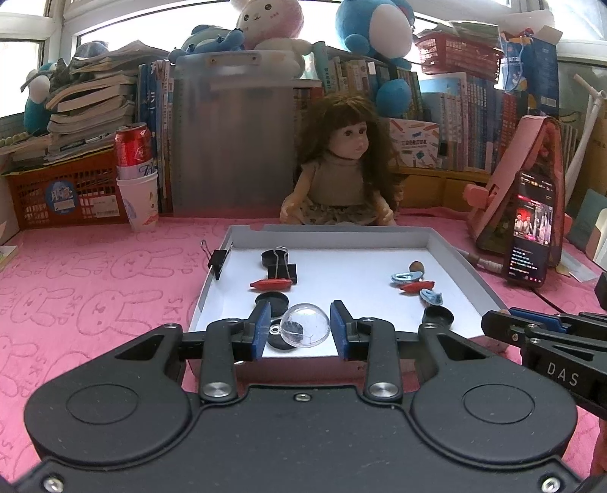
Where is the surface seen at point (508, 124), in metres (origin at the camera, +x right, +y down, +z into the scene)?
(0.516, -0.288, 0.529)

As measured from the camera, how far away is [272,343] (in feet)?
0.772

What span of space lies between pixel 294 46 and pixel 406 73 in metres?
0.244

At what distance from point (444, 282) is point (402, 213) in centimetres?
24.0

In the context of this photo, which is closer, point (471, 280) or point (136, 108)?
point (471, 280)

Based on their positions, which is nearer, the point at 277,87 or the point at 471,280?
the point at 471,280

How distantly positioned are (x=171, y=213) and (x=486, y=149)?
0.721 metres

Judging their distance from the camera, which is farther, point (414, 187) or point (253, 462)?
point (414, 187)

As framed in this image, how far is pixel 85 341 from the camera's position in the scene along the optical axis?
0.210 meters

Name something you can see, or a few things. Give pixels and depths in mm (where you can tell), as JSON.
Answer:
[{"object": "clear plastic half-dome", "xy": [305, 324]}, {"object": "doll", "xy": [341, 167], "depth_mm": 439}, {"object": "white tray", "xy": [459, 261], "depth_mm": 329}, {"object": "orange basket", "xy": [68, 193], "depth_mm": 436}, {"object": "paper cup", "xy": [138, 182], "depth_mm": 399}, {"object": "small brown nut", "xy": [416, 267], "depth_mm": 342}]

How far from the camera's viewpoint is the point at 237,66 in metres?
0.438

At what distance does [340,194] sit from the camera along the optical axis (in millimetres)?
456

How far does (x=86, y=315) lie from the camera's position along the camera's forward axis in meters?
0.242

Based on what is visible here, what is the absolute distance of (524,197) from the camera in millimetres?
320

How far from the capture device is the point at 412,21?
519mm

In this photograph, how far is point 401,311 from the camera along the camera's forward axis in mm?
286

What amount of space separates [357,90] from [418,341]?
55.0 cm

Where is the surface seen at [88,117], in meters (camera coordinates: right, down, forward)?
(-0.393, -0.224, 0.374)
